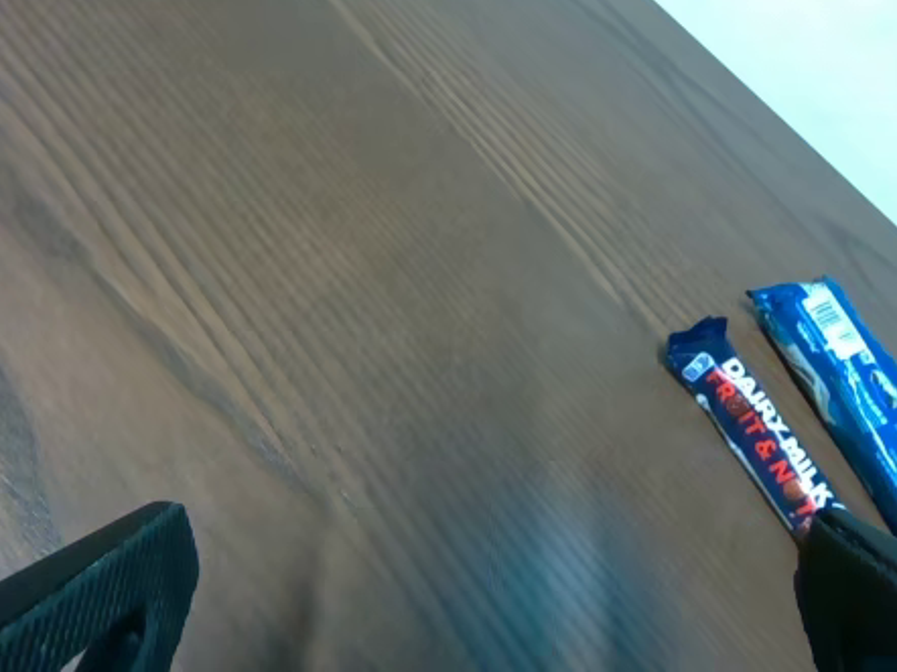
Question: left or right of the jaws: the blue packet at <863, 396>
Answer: right

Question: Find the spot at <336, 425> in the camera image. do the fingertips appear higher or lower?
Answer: Lower

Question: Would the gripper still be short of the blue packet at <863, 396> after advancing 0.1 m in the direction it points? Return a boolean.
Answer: True

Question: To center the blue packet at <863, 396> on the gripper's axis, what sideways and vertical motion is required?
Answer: Right 0.187 m and down 0.113 m

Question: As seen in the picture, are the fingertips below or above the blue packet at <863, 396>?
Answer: Below

